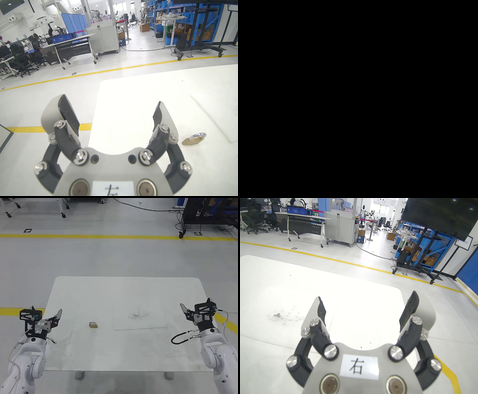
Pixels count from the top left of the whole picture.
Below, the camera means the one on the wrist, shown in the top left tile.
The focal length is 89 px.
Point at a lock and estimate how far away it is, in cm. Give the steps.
Location: (193, 139)
Edges: (182, 144), (206, 134)
Apparent size = √((206 − 182)² + (144 − 134)²) = 26 px
Actual size ≈ 6.6 cm
Distance = focal length × actual size / apparent size = 89 × 6.6 / 26 = 22.6 cm
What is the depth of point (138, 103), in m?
0.366
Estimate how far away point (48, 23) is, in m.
3.021
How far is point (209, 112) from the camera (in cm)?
28.7
